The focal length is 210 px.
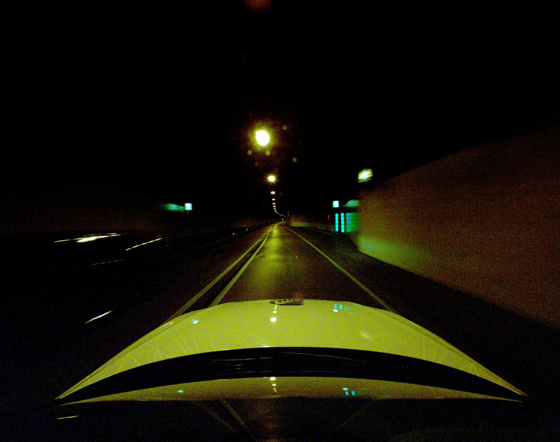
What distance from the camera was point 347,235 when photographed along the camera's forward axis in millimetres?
15362

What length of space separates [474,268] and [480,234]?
24.3 inches

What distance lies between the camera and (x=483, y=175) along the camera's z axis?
339 centimetres

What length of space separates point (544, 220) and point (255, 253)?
8.56 m

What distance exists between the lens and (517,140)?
289cm

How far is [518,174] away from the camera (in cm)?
288

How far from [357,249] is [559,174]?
22.5 feet

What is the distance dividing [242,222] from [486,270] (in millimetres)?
41781

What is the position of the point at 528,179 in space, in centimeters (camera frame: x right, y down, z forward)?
(323, -53, 277)

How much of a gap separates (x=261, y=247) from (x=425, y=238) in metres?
8.40

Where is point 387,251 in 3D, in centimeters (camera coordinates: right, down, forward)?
(325, 99, 656)

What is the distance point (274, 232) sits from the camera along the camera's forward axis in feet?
79.6

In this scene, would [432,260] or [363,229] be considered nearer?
[432,260]

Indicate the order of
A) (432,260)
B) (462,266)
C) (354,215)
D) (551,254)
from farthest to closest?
(354,215)
(432,260)
(462,266)
(551,254)

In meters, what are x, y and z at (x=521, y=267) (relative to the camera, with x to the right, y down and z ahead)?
(3.26, 0.65, 2.87)

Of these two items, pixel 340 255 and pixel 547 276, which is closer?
pixel 547 276

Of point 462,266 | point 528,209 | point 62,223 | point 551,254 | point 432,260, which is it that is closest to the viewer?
point 551,254

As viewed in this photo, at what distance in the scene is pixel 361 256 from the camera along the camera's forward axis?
7.70 m

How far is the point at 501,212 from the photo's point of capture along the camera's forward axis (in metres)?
3.13

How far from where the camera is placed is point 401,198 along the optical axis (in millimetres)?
5744

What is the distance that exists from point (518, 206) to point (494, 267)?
968 millimetres

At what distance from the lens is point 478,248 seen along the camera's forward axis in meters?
3.52

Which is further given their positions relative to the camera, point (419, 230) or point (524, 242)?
point (419, 230)
